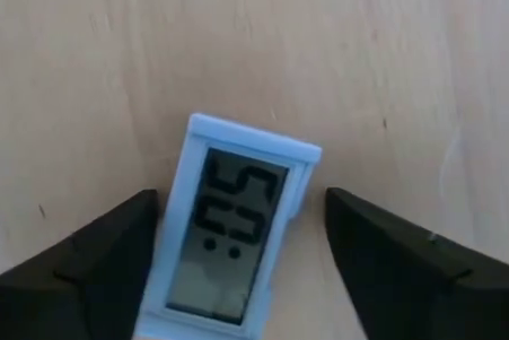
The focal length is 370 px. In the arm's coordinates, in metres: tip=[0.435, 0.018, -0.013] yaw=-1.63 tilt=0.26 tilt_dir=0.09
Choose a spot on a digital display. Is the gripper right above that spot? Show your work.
Digital display: pixel (240, 180)
Spot straight below the gripper: (245, 204)
Gap right in the picture ≈ -0.003 m
Gap up in the picture ≈ 0.010 m
Picture right, in the arm's axes = (cos(yaw), sin(yaw)) = (cos(-1.63), sin(-1.63)) = (-0.059, -0.998)
Picture up, in the arm's axes = (-sin(yaw), cos(yaw)) = (0.998, -0.059)
Move = gap right · picture right + gap up · picture up = -0.003 · (-0.059, -0.998) + 0.010 · (0.998, -0.059) = (0.010, 0.002) m
Goal = tip + move = (0.435, 0.018) + (0.010, 0.002) = (0.445, 0.020) m
Distance to move = √(0.010² + 0.002²) = 0.010 m
Lined up (within 0.02 m)? 0.010 < 0.02, so yes
